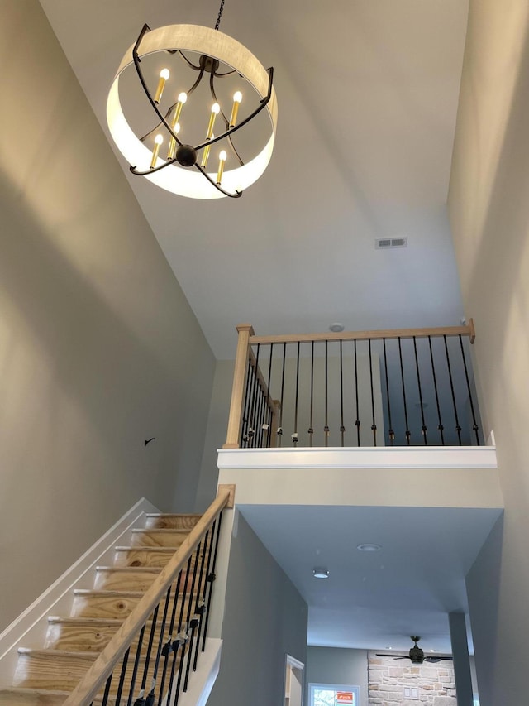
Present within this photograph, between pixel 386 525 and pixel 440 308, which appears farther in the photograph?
pixel 440 308

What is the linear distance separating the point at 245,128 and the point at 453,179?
1.78m

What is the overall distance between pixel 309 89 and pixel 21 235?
7.67 feet

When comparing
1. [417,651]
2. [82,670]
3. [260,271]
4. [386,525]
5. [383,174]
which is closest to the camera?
[82,670]

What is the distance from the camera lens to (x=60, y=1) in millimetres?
3475

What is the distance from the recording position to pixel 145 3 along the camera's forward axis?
136 inches

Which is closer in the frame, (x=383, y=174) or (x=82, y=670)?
(x=82, y=670)

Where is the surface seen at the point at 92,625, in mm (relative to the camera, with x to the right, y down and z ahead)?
(-1092, 1731, 3293)

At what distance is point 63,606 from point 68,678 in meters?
0.64

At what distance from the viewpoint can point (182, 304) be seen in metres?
6.04

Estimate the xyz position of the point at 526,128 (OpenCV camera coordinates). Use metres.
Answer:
(1.17, -1.00, 2.31)

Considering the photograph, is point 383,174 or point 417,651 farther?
point 417,651

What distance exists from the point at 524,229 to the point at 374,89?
2087mm

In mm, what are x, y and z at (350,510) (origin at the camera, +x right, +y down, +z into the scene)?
(575, 1046, 3445)

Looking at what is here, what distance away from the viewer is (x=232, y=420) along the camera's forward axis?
12.5ft

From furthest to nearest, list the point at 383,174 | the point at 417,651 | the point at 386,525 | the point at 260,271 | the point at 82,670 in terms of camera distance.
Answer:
the point at 417,651
the point at 260,271
the point at 383,174
the point at 386,525
the point at 82,670

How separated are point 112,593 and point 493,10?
4.28 metres

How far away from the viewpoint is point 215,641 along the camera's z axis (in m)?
3.05

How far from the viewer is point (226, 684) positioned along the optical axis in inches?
126

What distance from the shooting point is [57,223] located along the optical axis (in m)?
3.65

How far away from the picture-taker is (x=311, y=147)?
14.2 feet

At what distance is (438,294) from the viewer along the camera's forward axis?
5.71 m

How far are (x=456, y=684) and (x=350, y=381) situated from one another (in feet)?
11.8
